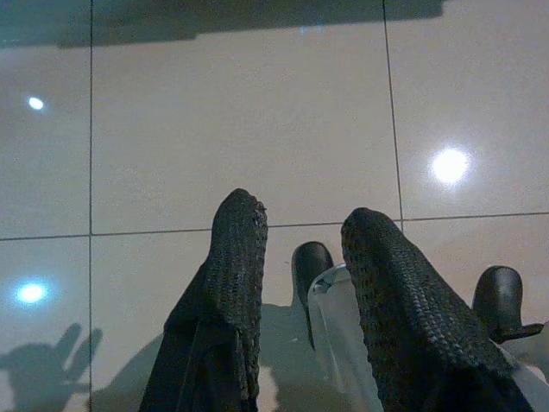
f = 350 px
<question>What is the distance between the camera and the surface at column 258, row 121?</question>
<answer>about 63.6 centimeters</answer>
<question>What is the distance between the camera and the surface at column 265, row 135?</question>
<answer>about 63.4 centimeters</answer>
<question>What is the distance between the camera and the surface at column 419, row 105?</question>
<answer>about 62.8 centimeters</answer>
